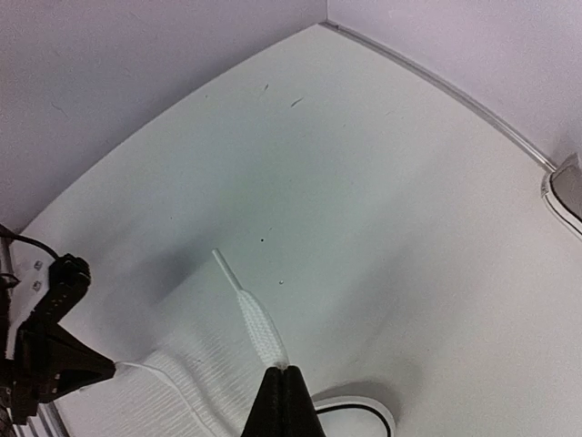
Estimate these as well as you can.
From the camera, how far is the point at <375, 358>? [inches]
10.5 inches
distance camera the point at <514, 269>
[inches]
11.0 inches
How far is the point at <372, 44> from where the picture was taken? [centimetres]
48.7 centimetres
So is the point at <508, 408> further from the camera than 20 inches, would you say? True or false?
False
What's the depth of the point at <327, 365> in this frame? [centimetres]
27.0 centimetres
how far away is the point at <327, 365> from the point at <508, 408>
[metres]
0.199 metres
